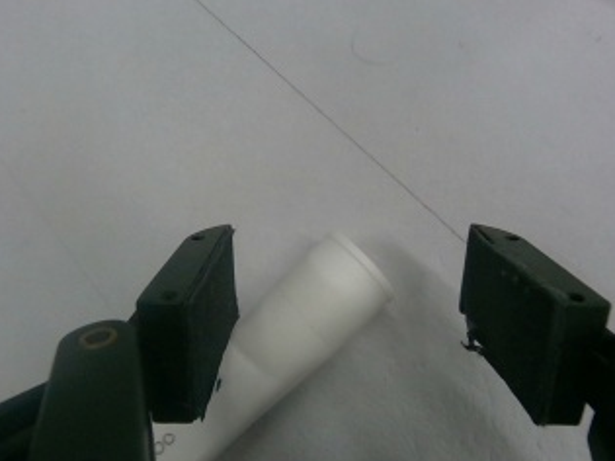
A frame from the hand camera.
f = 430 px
Q1. depth of the surface at [352, 47]
A1. 15 centimeters.

Q2. Locate a tube and estimate the distance from the camera (cm).
A2. [297, 336], 10 centimeters

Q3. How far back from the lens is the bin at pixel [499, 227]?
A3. No bin in view.

Q4. Report the depth value at the surface at [385, 258].
A4. 13 centimeters.

